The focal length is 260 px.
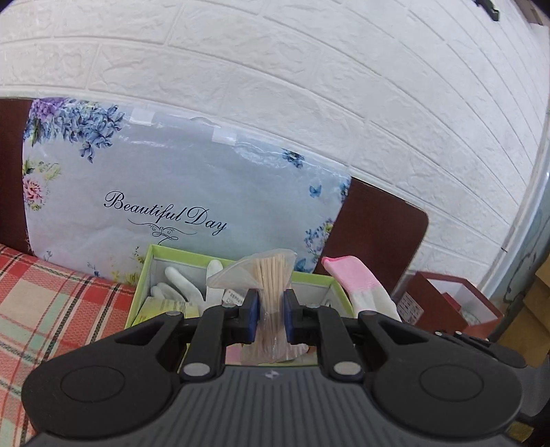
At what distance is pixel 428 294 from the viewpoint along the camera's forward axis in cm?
43.9

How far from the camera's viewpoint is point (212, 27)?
0.236 metres

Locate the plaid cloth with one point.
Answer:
[52, 303]

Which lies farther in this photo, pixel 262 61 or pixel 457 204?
pixel 457 204

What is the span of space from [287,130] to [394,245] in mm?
274

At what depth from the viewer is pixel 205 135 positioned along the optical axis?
0.283 meters

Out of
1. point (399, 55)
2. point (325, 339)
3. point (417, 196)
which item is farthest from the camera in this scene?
point (417, 196)

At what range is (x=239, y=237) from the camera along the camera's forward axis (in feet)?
1.152

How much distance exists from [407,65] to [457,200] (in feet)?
1.010

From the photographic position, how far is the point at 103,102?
24.0cm

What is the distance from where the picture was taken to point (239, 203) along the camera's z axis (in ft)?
1.081

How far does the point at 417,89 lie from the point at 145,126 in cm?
40.6

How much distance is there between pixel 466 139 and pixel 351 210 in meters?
0.315

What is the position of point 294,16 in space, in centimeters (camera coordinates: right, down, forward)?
(3.1, -28.3, 24.5)

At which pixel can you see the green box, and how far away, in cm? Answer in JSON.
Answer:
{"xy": [148, 272], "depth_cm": 27.4}

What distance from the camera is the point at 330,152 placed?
34.7cm

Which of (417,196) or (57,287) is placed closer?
(57,287)

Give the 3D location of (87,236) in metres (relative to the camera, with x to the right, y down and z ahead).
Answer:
(-0.266, 0.005, 0.303)

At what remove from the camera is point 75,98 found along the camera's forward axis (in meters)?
0.230
